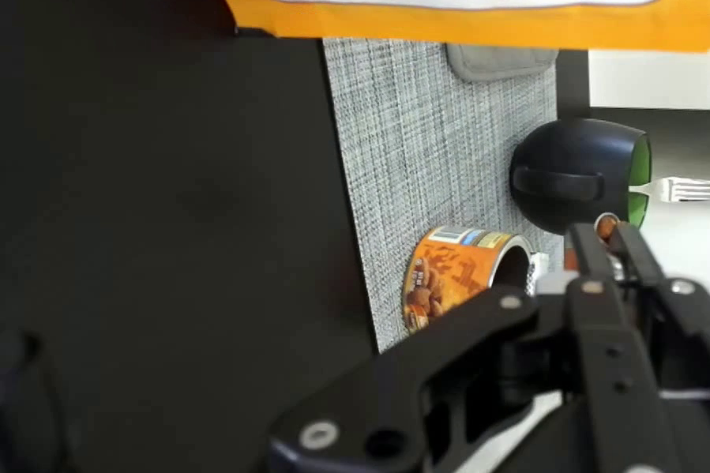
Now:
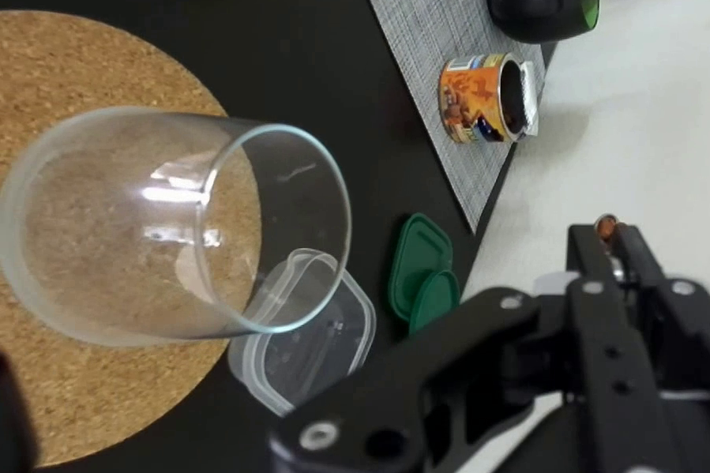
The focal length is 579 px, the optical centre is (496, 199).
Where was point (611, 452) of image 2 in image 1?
on the gripper
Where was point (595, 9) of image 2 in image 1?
[642, 210]
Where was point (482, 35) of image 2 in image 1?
[493, 208]
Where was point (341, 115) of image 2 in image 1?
[217, 263]
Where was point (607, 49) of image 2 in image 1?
hidden
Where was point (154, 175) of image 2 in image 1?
out of view
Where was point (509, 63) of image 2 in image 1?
[515, 250]
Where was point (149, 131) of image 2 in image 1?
out of view
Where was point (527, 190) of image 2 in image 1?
hidden
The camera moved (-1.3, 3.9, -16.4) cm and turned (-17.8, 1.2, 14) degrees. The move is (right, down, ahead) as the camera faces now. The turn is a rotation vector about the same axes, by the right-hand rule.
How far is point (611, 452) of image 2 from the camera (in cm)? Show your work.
Same point in image 1: it moves with the camera, so can't triangulate
Depth ≈ 7.3 cm
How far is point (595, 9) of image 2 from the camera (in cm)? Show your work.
Same point in image 1: (642, 210)
Lens distortion: small
Corrected for the turn = (642, 210) rotated by (17.8, -1.2, -14) degrees = (612, -9)
Disparity in y = -9 - 9 = -18 px
Pixels from centre = -9 - 199 = -208 px
Depth = (focal length × move down - pixels from centre × move ahead) / disparity = (579 × 3.9 - (-208) × (-16.4)) / (-18) = (2258.1 - 3411.2) / (-18) = -1153.1 / (-18) = 64.1 cm
